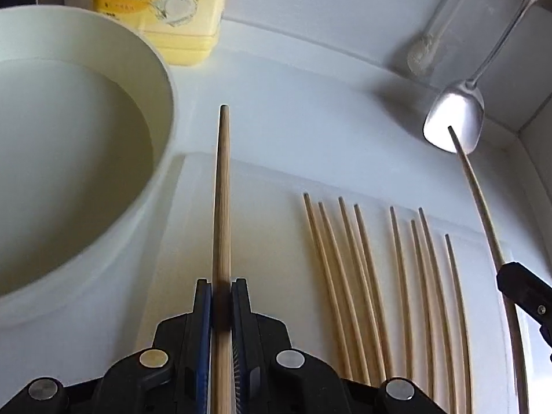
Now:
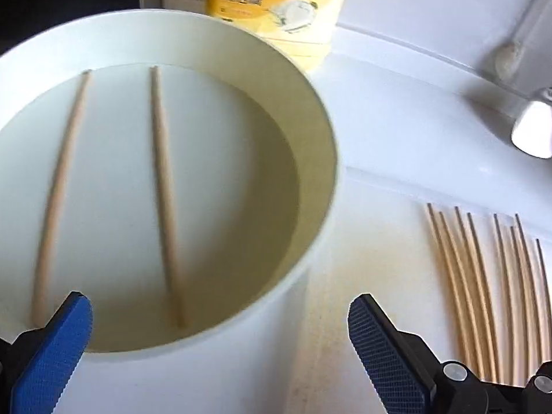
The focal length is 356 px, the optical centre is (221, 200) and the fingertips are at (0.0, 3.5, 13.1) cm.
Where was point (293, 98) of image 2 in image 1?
[151, 84]
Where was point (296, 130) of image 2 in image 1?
[153, 116]
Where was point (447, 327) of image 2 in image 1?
[320, 323]
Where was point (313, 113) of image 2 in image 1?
[164, 97]
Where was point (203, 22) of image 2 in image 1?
[79, 16]
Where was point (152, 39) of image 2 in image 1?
[35, 35]
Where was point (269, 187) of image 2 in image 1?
[121, 171]
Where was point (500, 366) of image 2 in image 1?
[392, 364]
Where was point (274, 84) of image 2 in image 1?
[137, 72]
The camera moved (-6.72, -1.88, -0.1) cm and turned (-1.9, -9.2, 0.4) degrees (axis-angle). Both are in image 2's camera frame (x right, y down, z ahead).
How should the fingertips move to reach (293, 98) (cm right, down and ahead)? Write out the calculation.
Same point in image 1: (151, 84)
Lens distortion: too large to triangulate
Estimated depth ≈ 26.6 cm
Right of the camera ≈ 5.6 cm
Down from the camera ≈ -7.9 cm
Offset = (right, down, depth) - fingertips = (5.6, -7.9, 26.6) - (0.0, 3.5, 13.1) = (5.6, -11.4, 13.5) cm
Between the fingers? no
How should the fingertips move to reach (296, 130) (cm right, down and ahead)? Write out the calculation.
Same point in image 1: (153, 116)
Lens distortion: small
Without the rotation = (153, 116) rotated by (1.9, 9.2, -0.4) degrees = (210, 105)
Disparity in x = 210 - 296 = -86 px
Pixels from centre = 210 - 221 = -11 px
Depth = (focal length × move right - pixels from centre × move ahead) / disparity = (356 × (-6.72) - (-11) × (-0.1)) / (-86) = (-2392.32 - 1.1) / (-86) = -2393.42 / (-86) = 27.8 cm
Right of the camera ≈ 6.0 cm
Down from the camera ≈ -5.6 cm
Offset = (right, down, depth) - fingertips = (6.0, -5.6, 27.8) - (0.0, 3.5, 13.1) = (6.0, -9.1, 14.7) cm
Between the fingers? no
